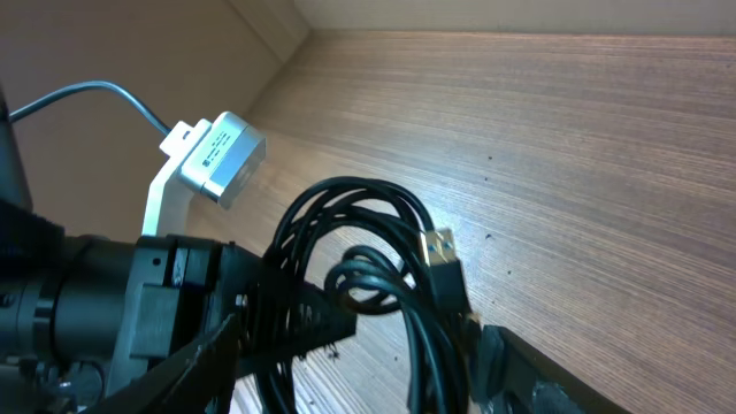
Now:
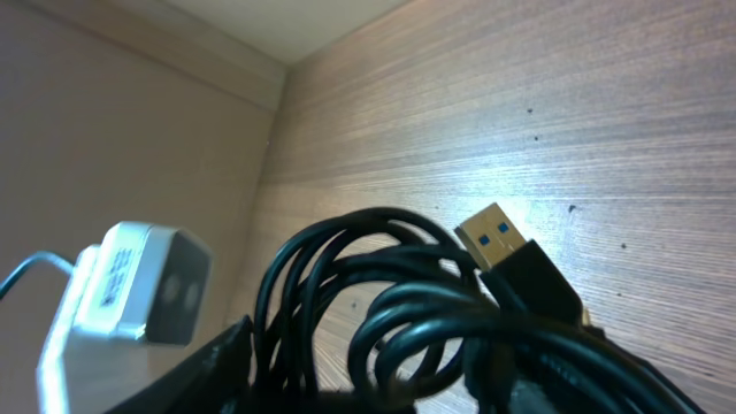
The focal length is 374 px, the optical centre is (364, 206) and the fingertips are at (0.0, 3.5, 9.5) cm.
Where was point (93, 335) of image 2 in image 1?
[189, 180]
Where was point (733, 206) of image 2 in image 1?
[579, 269]
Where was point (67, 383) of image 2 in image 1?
[161, 202]
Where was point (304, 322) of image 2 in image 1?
[315, 232]
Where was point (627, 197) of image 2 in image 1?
[525, 241]
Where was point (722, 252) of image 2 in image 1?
[561, 294]
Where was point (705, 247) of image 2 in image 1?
[553, 288]
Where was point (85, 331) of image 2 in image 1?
[185, 176]
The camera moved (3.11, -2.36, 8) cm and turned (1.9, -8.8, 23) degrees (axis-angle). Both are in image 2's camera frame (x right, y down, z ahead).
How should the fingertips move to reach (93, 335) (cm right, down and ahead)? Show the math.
Same point in image 1: (189, 180)
Lens distortion: small
With the camera's turn undone = (189, 180) rotated by (-1.9, 8.8, -23) degrees = (259, 249)
Disparity in x = 259 - 93 = 166 px
Pixels from centre = 259 - 364 = -105 px
Depth = (focal length · move right - pixels from centre · move ahead) / disparity = (374 · 3.11 - (-105) · 8) / 166 = (1163.14 - (-840)) / 166 = 2003.14 / 166 = 12.1 cm
Right of the camera = (x - centre x) · depth / focal length = (93 - 364) · 12.1 / 374 = -8.8 cm
Down from the camera = (y - centre y) · depth / focal length = (335 - 206) · 12.1 / 374 = 4.2 cm
Offset = (right, down, depth) - fingertips = (-8.8, 4.2, 12.1) - (0.0, 3.5, 9.5) = (-8.8, 0.7, 2.6) cm
Between the fingers? no
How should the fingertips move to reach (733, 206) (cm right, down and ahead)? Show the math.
Same point in image 1: (579, 269)
Lens distortion: small
With the camera's turn undone = (579, 269) rotated by (-1.9, 8.8, -23) degrees = (674, 177)
Disparity in x = 674 - 733 = -59 px
Pixels from centre = 674 - 364 = 310 px
Depth = (focal length · move right - pixels from centre · move ahead) / disparity = (374 · 3.11 - 310 · 8) / (-59) = (1163.14 - 2480) / (-59) = -1316.86 / (-59) = 22.3 cm
Right of the camera ≈ 22.3 cm
Down from the camera ≈ 0.0 cm
Offset = (right, down, depth) - fingertips = (22.3, 0.0, 22.3) - (0.0, 3.5, 9.5) = (22.3, -3.5, 12.8) cm
Between the fingers? no
